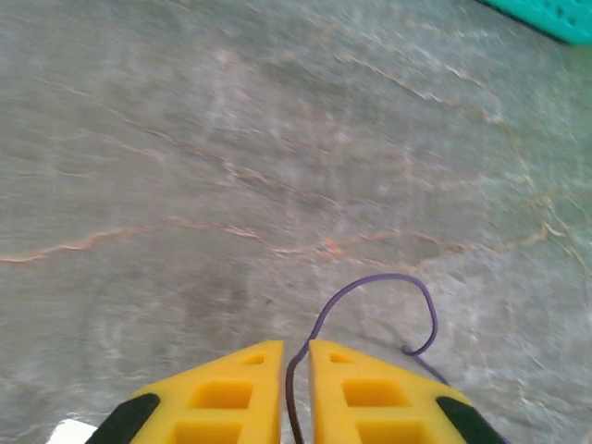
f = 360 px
In camera terms, does the TCP go up or down to point at the teal basket at (566, 18)? up
Which way is the teal basket at (566, 18) from the fingertips, left or right, and how far (millimeters)? Count right as positive. 146
tcp to the teal basket at (566, 18) along the approach axis, how far
(Unit: millimeters) 159
